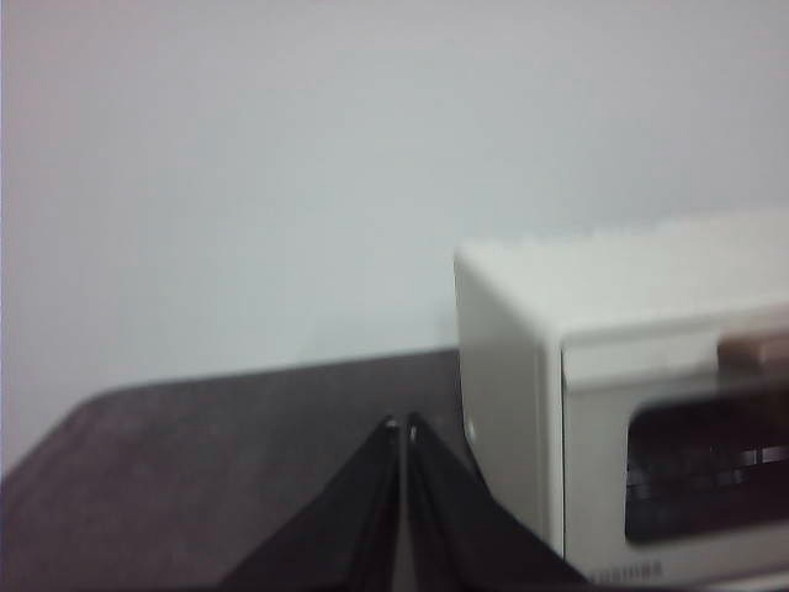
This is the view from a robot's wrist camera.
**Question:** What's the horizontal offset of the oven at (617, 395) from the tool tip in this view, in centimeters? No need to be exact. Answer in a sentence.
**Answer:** To line the gripper up with the oven at (617, 395), it needs to move 10 centimeters to the right.

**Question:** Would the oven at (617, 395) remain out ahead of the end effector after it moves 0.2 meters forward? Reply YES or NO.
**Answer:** NO

